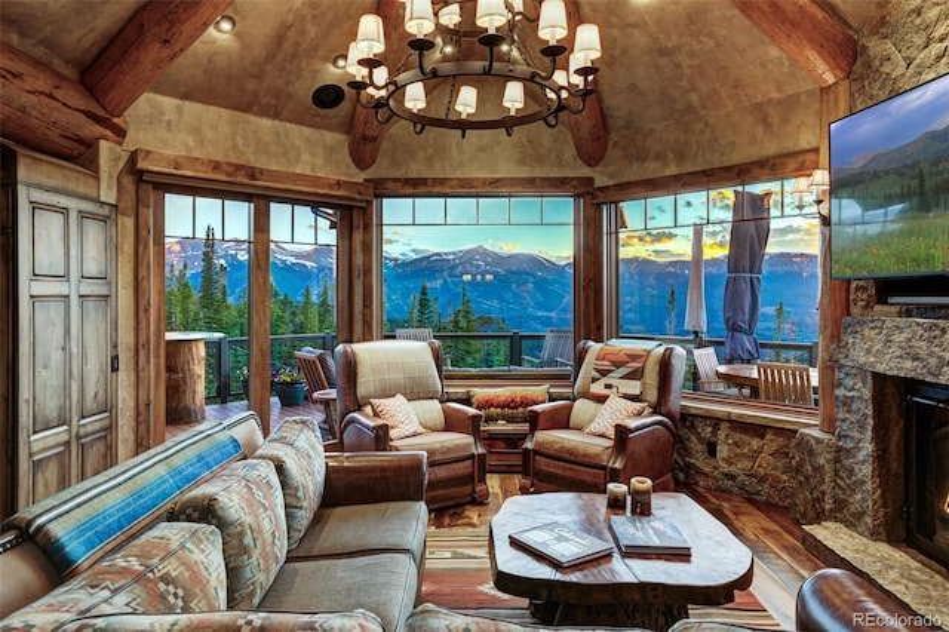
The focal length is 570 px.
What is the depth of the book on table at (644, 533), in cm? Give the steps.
Opposite edges: (611, 535), (685, 536)
Physical size ~ 29.7 cm
Size in the image = sqrt((685 - 611)**2 + (536 - 535)**2) = 74 px
Distance = focal length * physical size / size in the image = 570 * 29.7 / 74 = 228.8 cm
